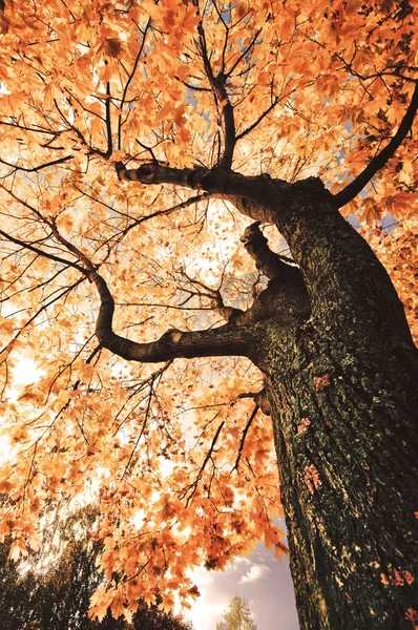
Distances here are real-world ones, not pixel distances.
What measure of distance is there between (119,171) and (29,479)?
388 centimetres

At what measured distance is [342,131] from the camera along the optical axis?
18.8 feet

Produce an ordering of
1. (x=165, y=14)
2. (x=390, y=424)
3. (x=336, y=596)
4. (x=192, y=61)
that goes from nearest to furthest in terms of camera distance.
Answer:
(x=336, y=596), (x=390, y=424), (x=165, y=14), (x=192, y=61)

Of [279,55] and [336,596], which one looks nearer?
[336,596]

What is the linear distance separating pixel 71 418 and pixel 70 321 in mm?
1986

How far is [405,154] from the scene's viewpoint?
3.27 m

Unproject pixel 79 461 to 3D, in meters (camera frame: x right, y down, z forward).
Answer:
(-1.80, 2.03, 4.30)

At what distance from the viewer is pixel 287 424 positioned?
65.4 inches

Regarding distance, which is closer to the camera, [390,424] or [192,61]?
[390,424]

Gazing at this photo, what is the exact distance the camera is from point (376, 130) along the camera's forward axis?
349cm

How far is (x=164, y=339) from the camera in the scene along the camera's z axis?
8.96 ft

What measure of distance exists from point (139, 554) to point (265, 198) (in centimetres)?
397

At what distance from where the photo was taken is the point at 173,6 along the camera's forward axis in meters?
2.78

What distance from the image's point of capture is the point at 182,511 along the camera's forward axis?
3.71 m

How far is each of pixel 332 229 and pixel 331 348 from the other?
2.84ft

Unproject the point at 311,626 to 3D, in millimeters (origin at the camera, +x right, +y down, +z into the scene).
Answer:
(374, 1137, 1131)

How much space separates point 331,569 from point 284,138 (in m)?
5.01

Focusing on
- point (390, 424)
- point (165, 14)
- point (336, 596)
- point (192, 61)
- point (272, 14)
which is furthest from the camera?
point (192, 61)

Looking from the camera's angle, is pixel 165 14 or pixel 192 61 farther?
pixel 192 61

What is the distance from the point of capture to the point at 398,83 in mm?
3357

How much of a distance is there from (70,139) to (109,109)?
830 millimetres

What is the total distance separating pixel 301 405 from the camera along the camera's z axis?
1.62m

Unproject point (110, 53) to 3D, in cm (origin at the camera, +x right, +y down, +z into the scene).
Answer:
(-80, -213, 252)
